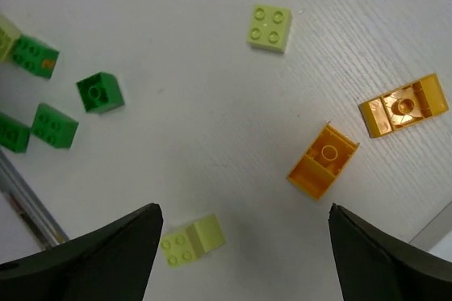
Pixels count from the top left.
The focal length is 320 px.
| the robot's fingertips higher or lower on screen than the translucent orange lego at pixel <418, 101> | Lower |
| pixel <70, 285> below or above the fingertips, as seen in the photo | Below |
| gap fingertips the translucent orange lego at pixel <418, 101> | 18 cm |
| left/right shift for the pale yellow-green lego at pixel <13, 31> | Left: 25 cm |
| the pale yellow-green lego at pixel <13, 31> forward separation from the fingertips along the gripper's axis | 24 cm |
